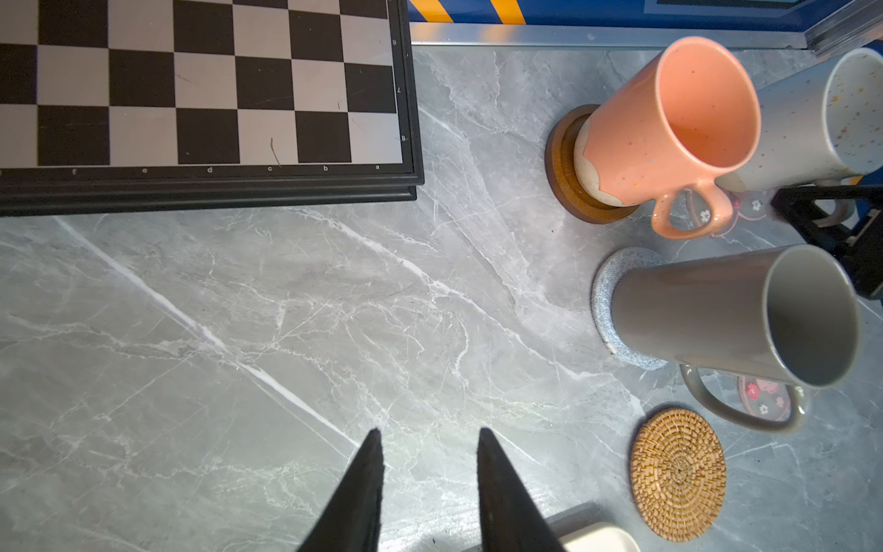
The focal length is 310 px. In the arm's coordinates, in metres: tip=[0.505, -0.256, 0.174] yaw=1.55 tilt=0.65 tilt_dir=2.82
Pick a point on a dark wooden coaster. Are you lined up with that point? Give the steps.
Dark wooden coaster: pixel (564, 182)
Where the gripper would land if lowered vertically: (384, 370)
Offset right in the image ~ 0.160 m
Offset up in the image ~ 0.153 m
Image right, in the arm's axes = (cos(yaw), sin(yaw)) = (cos(1.55), sin(1.55)) = (0.021, 1.000)
Image up, in the arm's axes = (-sin(yaw), cos(yaw)) = (-1.000, 0.021)
Move = offset right * image right + offset up * image up = 0.160 * (0.021, 1.000) + 0.153 * (-1.000, 0.021) = (-0.150, 0.163) m
New position = tip + move = (0.505, -0.256) + (-0.150, 0.163) = (0.355, -0.093) m
Length of the move = sqrt((-0.150)**2 + 0.163**2) = 0.222 m
Lined up (within 0.02 m)? 0.222 >= 0.02, so no
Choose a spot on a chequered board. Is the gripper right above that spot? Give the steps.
Chequered board: pixel (205, 86)
Where the gripper would land if lowered vertically: (384, 370)
Offset right in the image ~ -0.123 m
Offset up in the image ~ 0.178 m
Image right, in the arm's axes = (cos(yaw), sin(yaw)) = (cos(1.55), sin(1.55)) = (0.021, 1.000)
Image up, in the arm's axes = (-sin(yaw), cos(yaw)) = (-1.000, 0.021)
Move = offset right * image right + offset up * image up = -0.123 * (0.021, 1.000) + 0.178 * (-1.000, 0.021) = (-0.181, -0.119) m
New position = tip + move = (0.505, -0.256) + (-0.181, -0.119) = (0.324, -0.375) m
Length of the move = sqrt((-0.181)**2 + (-0.119)**2) = 0.217 m
Lined up (within 0.02 m)? 0.217 >= 0.02, so no
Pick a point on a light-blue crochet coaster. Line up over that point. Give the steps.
Light-blue crochet coaster: pixel (603, 296)
Where the gripper would land if lowered vertically: (384, 370)
Offset right in the image ~ 0.201 m
Offset up in the image ~ 0.056 m
Image right, in the arm's axes = (cos(yaw), sin(yaw)) = (cos(1.55), sin(1.55)) = (0.021, 1.000)
Image up, in the arm's axes = (-sin(yaw), cos(yaw)) = (-1.000, 0.021)
Move = offset right * image right + offset up * image up = 0.201 * (0.021, 1.000) + 0.056 * (-1.000, 0.021) = (-0.052, 0.202) m
New position = tip + move = (0.505, -0.256) + (-0.052, 0.202) = (0.453, -0.054) m
Length of the move = sqrt((-0.052)**2 + 0.202**2) = 0.209 m
Lined up before the move (within 0.02 m)? 0.209 >= 0.02, so no
